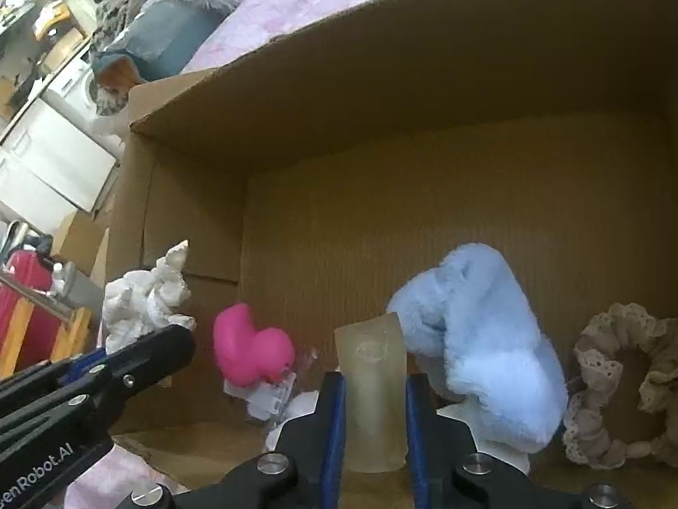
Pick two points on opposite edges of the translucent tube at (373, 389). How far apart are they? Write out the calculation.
Physical span ≈ 5.0 cm
Edges: (368, 320), (381, 473)
Span in the image = √((381 - 368)² + (473 - 320)²) = 154 px
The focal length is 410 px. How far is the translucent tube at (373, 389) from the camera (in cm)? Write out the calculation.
Depth = focal length · physical span / span in the image = 410 · 5.0 / 154 = 13.3 cm
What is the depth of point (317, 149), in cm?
24.6
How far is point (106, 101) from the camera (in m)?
0.707
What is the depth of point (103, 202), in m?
2.157
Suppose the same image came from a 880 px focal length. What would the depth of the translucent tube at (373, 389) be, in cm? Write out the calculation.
Depth = focal length · physical span / span in the image = 880 · 5.0 / 154 = 28.6 cm
